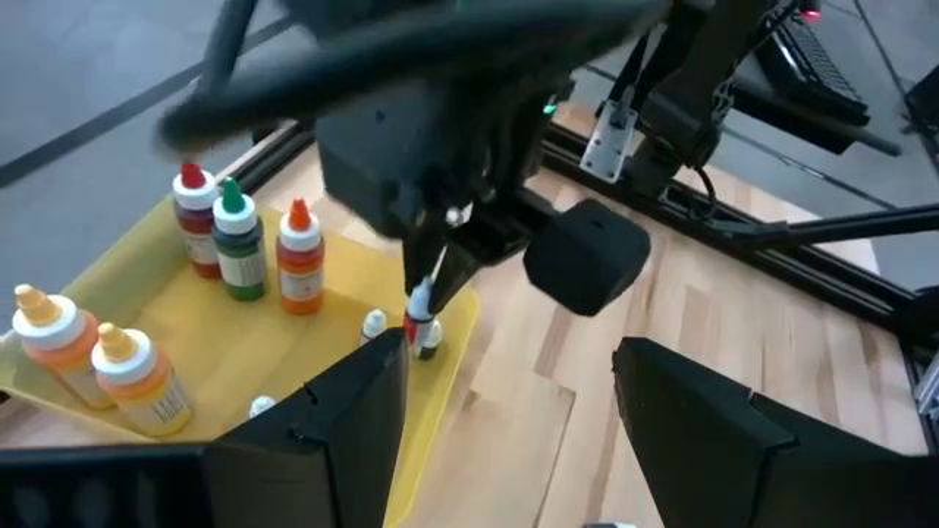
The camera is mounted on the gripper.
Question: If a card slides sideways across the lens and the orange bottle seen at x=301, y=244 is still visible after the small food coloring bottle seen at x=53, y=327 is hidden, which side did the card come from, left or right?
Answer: Left.

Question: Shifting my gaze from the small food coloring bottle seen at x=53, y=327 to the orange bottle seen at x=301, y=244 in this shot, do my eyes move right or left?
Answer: Right.

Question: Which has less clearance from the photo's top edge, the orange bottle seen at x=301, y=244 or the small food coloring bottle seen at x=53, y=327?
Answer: The orange bottle.

